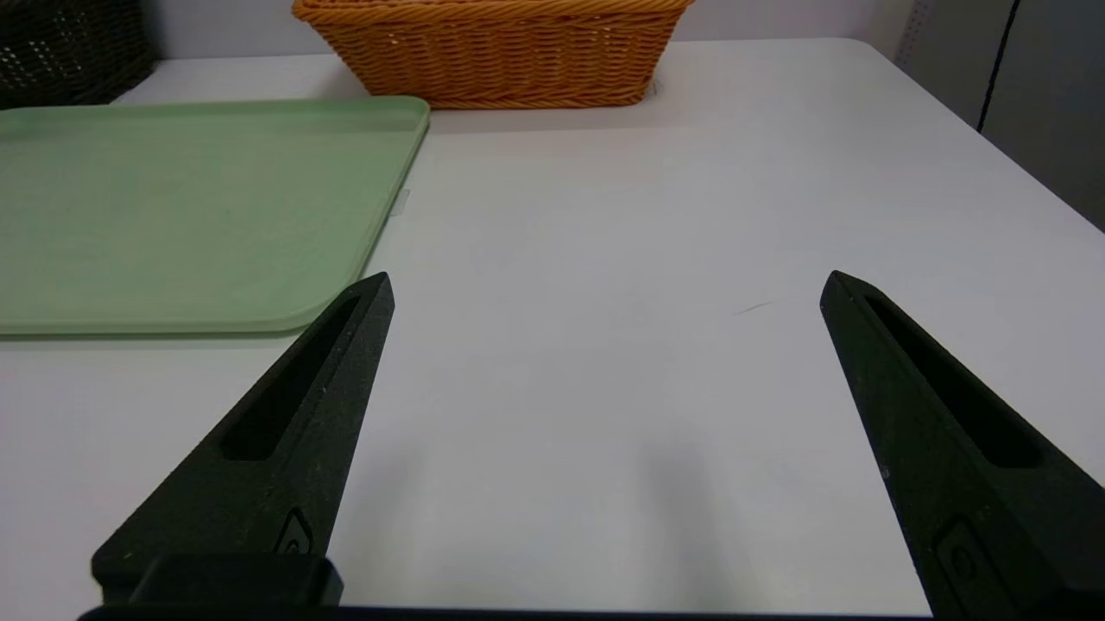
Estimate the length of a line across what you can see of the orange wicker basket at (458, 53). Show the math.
Actual size ≈ 24.4 cm
Edges: (337, 54), (660, 54)
Size in pixels = 660 - 337 = 323 px
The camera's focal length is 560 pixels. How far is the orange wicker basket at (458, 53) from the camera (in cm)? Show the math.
Depth = focal length × actual size / size in pixels = 560 × 24.4 / 323 = 42.3 cm
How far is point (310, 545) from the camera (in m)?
0.076
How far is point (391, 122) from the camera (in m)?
0.440
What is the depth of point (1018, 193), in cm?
33.6
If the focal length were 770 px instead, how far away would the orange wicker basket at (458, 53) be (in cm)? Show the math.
Depth = focal length × actual size / size in pixels = 770 × 24.4 / 323 = 58.2 cm
